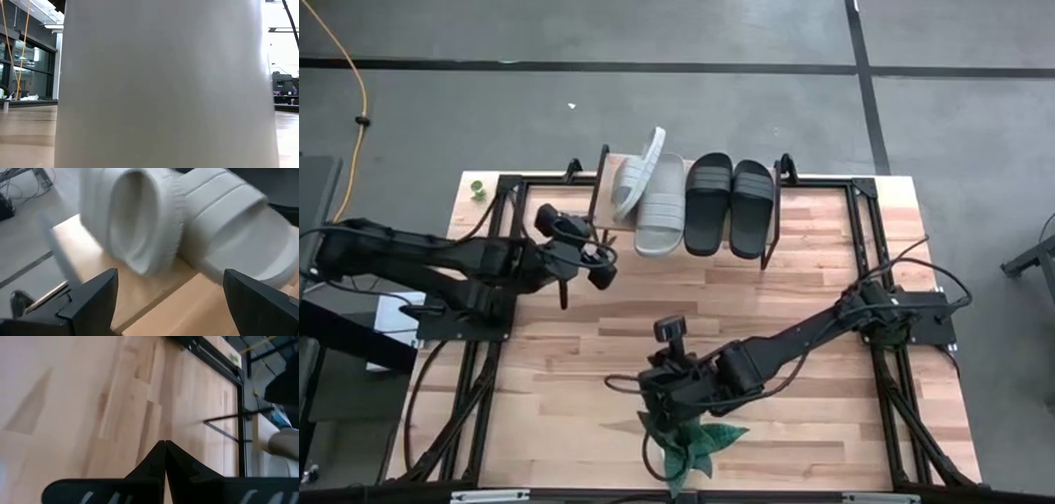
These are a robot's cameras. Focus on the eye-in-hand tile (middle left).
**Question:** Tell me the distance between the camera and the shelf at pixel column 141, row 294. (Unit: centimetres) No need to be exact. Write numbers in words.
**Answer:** Twenty centimetres.

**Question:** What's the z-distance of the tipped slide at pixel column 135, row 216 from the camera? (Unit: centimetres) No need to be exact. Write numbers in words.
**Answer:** Eighteen centimetres.

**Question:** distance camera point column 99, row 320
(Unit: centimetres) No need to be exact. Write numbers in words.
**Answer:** Eight centimetres.

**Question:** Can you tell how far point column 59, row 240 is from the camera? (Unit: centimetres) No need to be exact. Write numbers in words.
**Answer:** Twenty-eight centimetres.

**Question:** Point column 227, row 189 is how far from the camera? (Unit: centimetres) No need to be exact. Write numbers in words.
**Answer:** Twenty centimetres.

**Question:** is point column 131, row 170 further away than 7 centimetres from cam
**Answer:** Yes.

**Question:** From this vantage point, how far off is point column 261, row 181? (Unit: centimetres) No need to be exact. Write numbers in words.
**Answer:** Twenty-five centimetres.

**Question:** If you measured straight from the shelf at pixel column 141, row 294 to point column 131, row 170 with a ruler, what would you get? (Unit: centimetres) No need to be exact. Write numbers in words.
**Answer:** Eleven centimetres.

